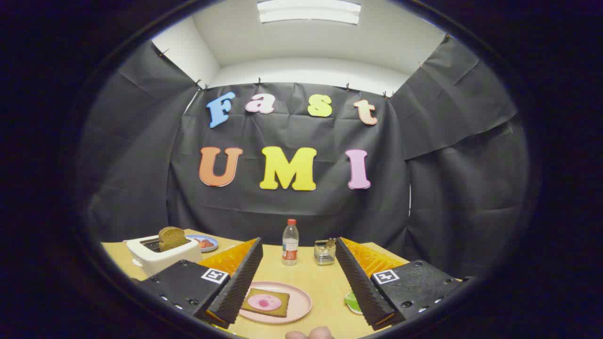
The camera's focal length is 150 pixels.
Q: Can you tell how far the spot at pixel column 343, row 162 is from the camera (inches)?
A: 40.2 inches.
Q: Can you tell how far the spot at pixel column 397, row 95 is from the camera (inches)?
A: 41.9 inches.
Q: Can you tell how far the spot at pixel column 313, row 221 is from the camera (inches)?
A: 35.5 inches.
Q: Can you tell how far the spot at pixel column 220, row 177 is from the camera (inches)?
A: 34.6 inches.
Q: Can you tell how far the spot at pixel column 303, row 136 is from the camera (inches)?
A: 40.5 inches.
Q: Can you tell how far the spot at pixel column 248, row 101 is from the camera (inches)?
A: 40.8 inches.
